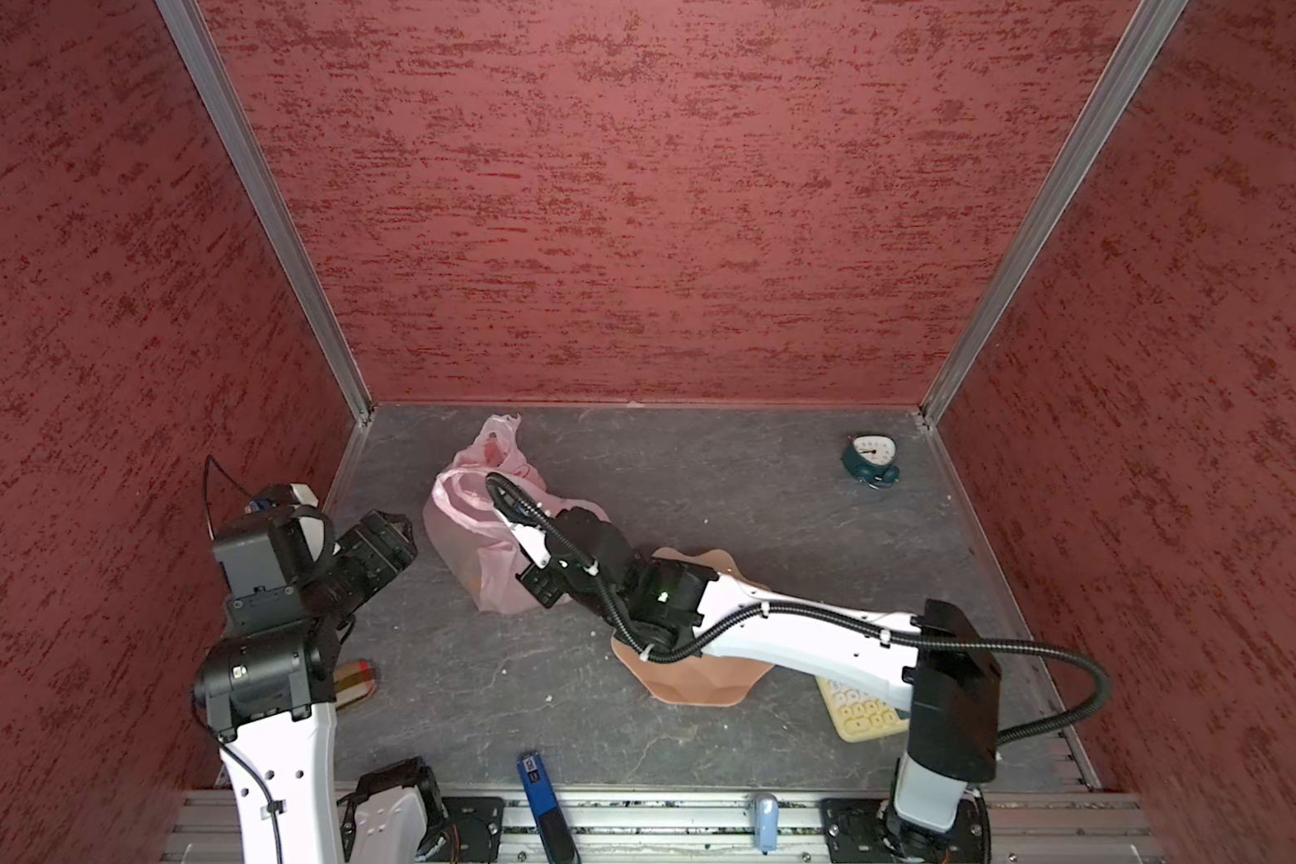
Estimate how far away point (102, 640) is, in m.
0.65
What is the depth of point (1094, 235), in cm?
85.9
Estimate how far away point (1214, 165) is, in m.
0.68
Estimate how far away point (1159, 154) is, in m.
0.76
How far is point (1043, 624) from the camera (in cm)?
95.6
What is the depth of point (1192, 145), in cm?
71.2
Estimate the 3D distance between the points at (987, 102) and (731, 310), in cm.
45.9
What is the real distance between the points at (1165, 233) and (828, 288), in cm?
44.0
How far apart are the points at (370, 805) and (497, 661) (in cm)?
28.7
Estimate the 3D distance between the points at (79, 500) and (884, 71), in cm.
108.1
